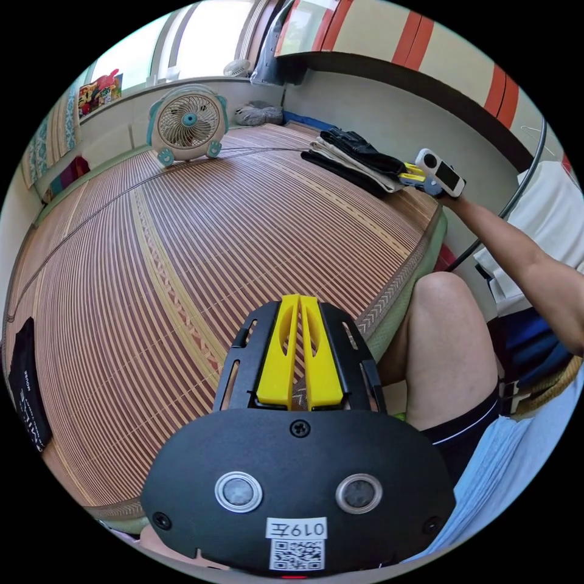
> In the actual world, the spot at (392, 170) is how far from the spot at (171, 196) in millimetres? Number only.
770
> Work out how far the spot at (392, 170) is from the camera's viewpoint. (in millimetres) Number only.
498
> Estimate the real-world distance between the spot at (334, 405) and the spot at (247, 308). (in millimetres) Number only.
221
> Does the gap between the lens and the spot at (334, 405) exceed 200 mm?
no
> Report the point-to-point distance between the spot at (371, 292) and the spot at (261, 193). (in millimetres) Number only.
390
> From where this photo was taken, how far away is the spot at (171, 410) in millimetres? Number only.
162
> how about the spot at (261, 193), is it farther than 200 mm from the camera
yes
> What's the distance from my viewpoint to the spot at (247, 308) in millimetres? Number only.
262
